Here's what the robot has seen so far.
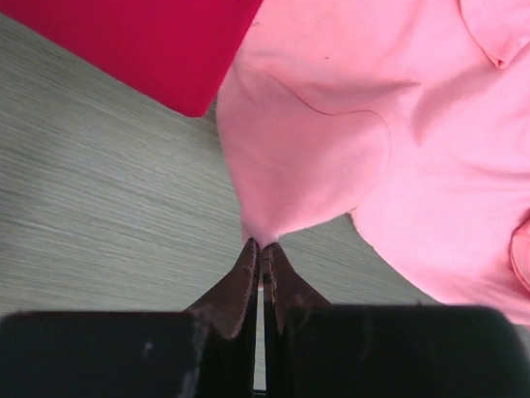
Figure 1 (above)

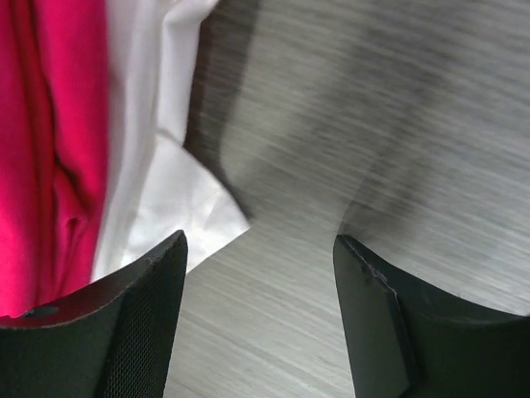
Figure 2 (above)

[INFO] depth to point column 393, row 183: 13.2 cm
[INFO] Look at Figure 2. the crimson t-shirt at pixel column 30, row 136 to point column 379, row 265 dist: 10.0 cm
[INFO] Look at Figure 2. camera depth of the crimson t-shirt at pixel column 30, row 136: 9.5 cm
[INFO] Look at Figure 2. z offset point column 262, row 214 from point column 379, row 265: 5.0 cm
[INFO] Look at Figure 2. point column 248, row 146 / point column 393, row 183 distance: 5.6 cm
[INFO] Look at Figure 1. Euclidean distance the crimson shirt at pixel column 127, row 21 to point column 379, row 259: 31.7 cm
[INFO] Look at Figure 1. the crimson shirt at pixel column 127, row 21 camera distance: 13.6 cm
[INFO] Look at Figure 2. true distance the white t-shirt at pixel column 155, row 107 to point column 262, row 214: 6.2 cm
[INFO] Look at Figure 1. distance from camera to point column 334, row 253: 34.7 cm
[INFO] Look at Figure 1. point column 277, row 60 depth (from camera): 23.4 cm
